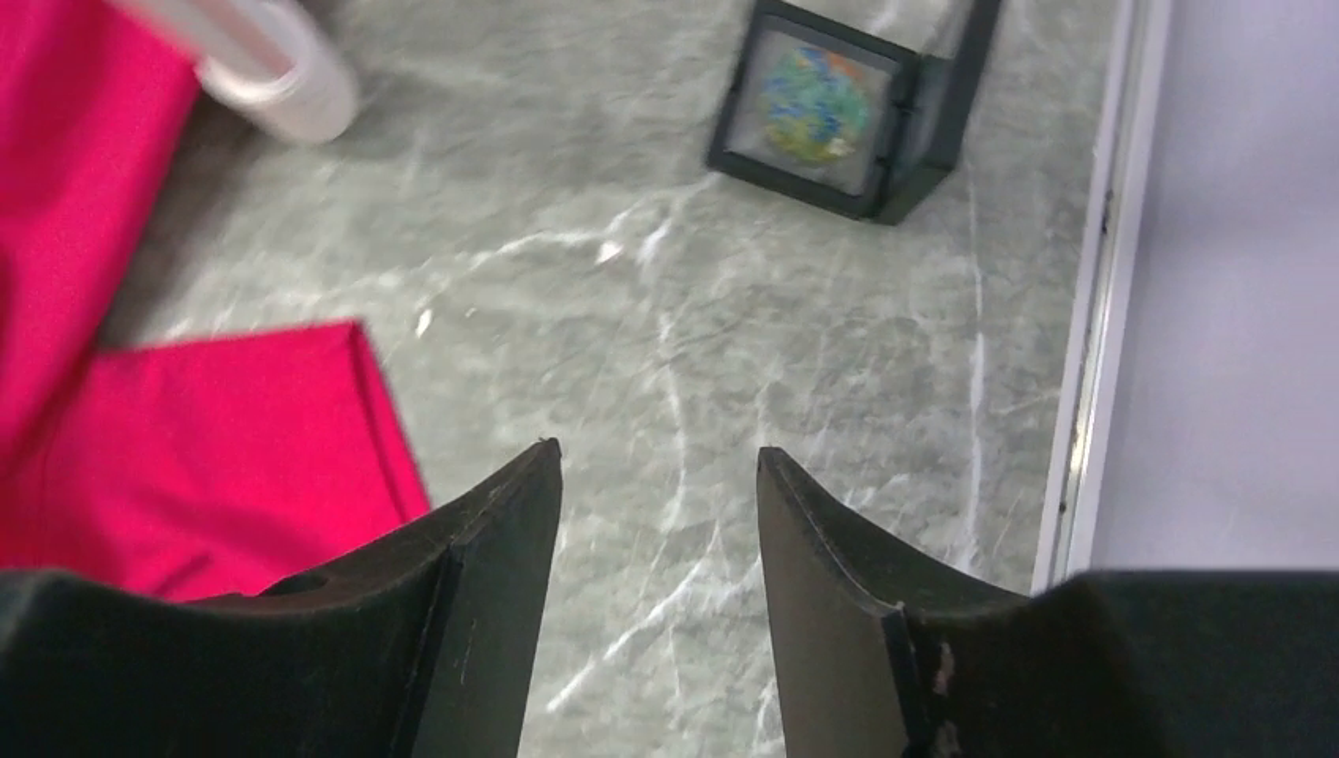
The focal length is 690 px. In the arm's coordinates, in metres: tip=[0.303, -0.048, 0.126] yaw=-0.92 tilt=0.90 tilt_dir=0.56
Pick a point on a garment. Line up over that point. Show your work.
Garment: pixel (207, 461)
Where the gripper would land: (634, 431)
Error right in the image ≈ -0.156 m
Error up in the image ≈ -0.010 m
Image right, in the arm's axes = (cos(yaw), sin(yaw)) = (cos(-0.92), sin(-0.92)) = (0.606, -0.796)
Image up, in the arm's axes = (-sin(yaw), cos(yaw)) = (0.796, 0.606)
Move = error right × image right + error up × image up = -0.156 × (0.606, -0.796) + (-0.010) × (0.796, 0.606) = (-0.102, 0.118) m
Target = tip + move = (0.303, -0.048) + (-0.102, 0.118) = (0.201, 0.070) m
Length of the move = √((-0.102)² + 0.118²) = 0.156 m
Lined up to begin with (within 0.02 m)? 0.156 ≥ 0.02, so no
